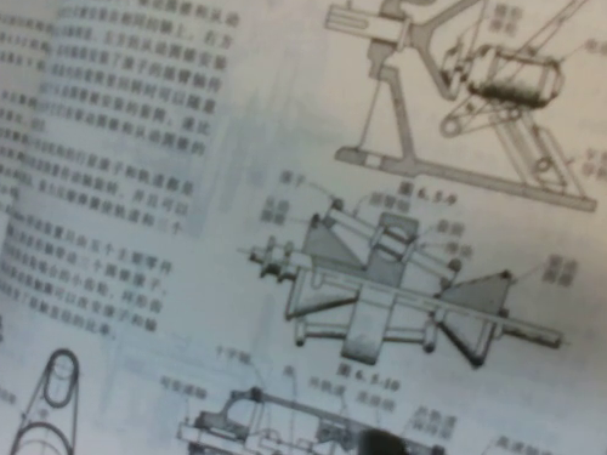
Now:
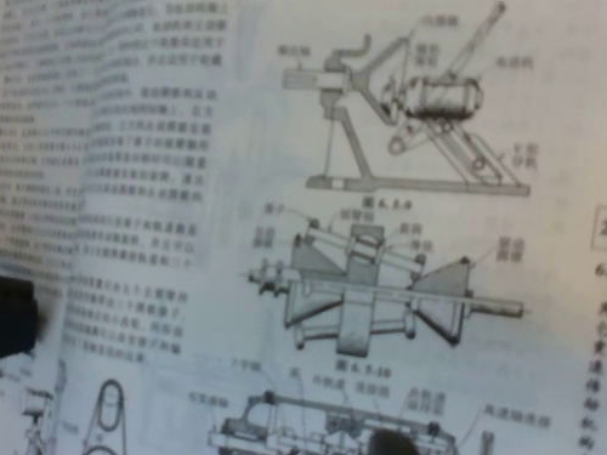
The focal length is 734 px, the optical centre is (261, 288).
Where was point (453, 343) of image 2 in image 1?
[475, 365]
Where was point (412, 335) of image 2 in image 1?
[430, 349]
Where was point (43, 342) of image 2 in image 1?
out of view
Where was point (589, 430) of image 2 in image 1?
out of view
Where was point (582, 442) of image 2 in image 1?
out of view
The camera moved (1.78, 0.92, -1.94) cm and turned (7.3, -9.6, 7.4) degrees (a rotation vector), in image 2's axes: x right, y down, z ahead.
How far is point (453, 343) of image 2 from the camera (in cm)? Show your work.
Match in image 1: (475, 365)
Lens distortion: small
With the camera's turn undone = (475, 365) rotated by (-7.3, 9.6, -7.4) degrees = (638, 431)
Disparity in x = 638 − 453 = 185 px
Pixels from centre = 638 − 261 = 377 px
Depth = (focal length × move right − pixels from centre × move ahead) / disparity = (734 × 1.78 − 377 × (-1.94)) / 185 = (1306.52 − (-731.38)) / 185 = 2037.9 / 185 = 11.0 cm
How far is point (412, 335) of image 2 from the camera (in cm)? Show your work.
Match in image 1: (430, 349)
Lens distortion: small
With the camera's turn undone = (430, 349) rotated by (-7.3, 9.6, -7.4) degrees = (584, 418)
Disparity in x = 584 − 412 = 172 px
Pixels from centre = 584 − 261 = 323 px
Depth = (focal length × move right − pixels from centre × move ahead) / disparity = (734 × 1.78 − 323 × (-1.94)) / 172 = (1306.52 − (-626.62)) / 172 = 1933.14 / 172 = 11.2 cm
